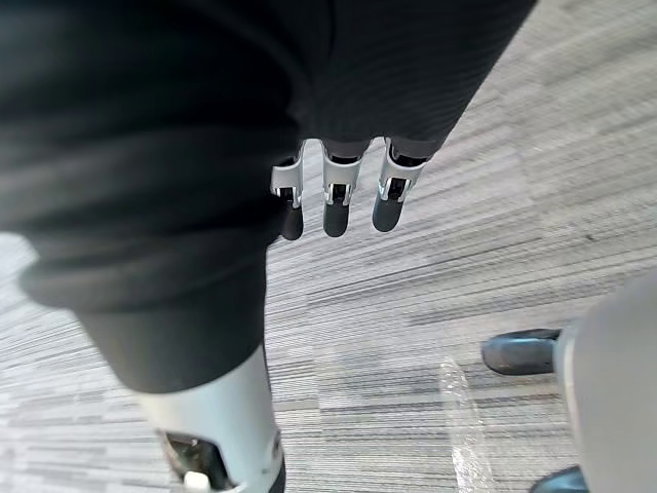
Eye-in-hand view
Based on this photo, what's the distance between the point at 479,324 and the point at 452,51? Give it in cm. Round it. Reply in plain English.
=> distance from the point at 479,324 to the point at 452,51 is roughly 57 cm
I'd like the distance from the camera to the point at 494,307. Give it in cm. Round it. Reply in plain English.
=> Seen from the camera, the point at 494,307 lies at a depth of 54 cm.
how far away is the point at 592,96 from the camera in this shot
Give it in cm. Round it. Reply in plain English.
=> The depth of the point at 592,96 is 51 cm.
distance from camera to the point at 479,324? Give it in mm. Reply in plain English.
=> Measured from the camera, the point at 479,324 is 551 mm away.
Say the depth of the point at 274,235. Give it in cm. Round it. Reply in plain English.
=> The depth of the point at 274,235 is 7 cm.
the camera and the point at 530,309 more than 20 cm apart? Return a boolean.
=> True
